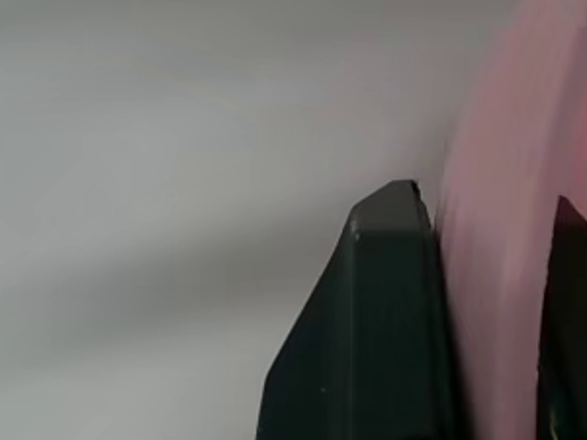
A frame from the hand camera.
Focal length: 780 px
| range to the spot at pixel (429, 331) | 6.6 centimeters |
| the spot at pixel (468, 282) depth value | 6.7 centimeters |
| the spot at pixel (143, 225) camera distance | 13.4 centimeters |
| the spot at pixel (372, 345) depth estimate | 6.5 centimeters |
| depth at the spot at pixel (406, 337) | 6.5 centimeters |
| range to the spot at pixel (445, 294) | 7.1 centimeters |
| the spot at pixel (345, 276) distance from lens | 7.0 centimeters |
| the spot at pixel (468, 282) → the spot at pixel (143, 225) length | 7.8 centimeters |
